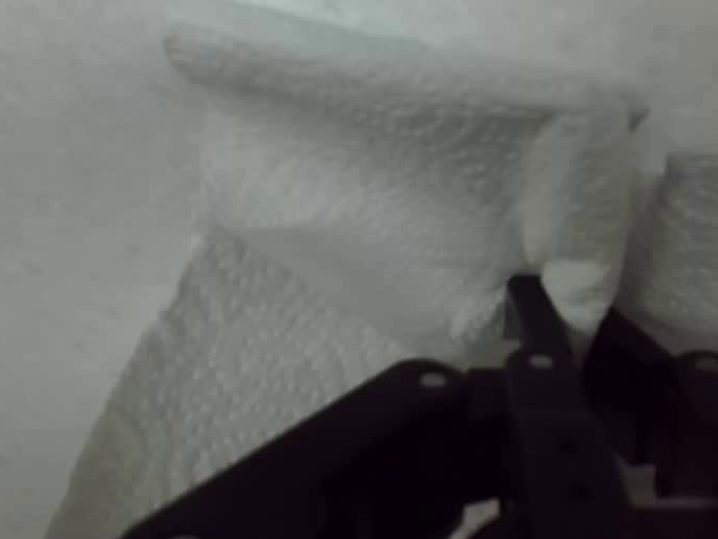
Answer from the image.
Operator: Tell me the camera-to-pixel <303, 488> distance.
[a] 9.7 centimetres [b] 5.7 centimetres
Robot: a
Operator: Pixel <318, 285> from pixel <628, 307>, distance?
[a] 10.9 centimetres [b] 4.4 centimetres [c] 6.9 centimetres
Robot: c
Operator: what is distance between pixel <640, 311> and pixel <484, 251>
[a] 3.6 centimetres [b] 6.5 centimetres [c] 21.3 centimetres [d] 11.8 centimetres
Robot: a
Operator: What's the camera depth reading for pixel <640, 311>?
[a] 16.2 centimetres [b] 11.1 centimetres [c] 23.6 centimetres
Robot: a
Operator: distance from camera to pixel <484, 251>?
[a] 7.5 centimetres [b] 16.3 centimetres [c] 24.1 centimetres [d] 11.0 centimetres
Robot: b
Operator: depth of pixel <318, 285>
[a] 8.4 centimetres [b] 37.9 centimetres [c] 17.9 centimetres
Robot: c
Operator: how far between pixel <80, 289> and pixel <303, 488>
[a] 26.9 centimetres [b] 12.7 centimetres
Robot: b
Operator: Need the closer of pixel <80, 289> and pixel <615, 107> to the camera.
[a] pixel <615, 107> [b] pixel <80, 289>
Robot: a
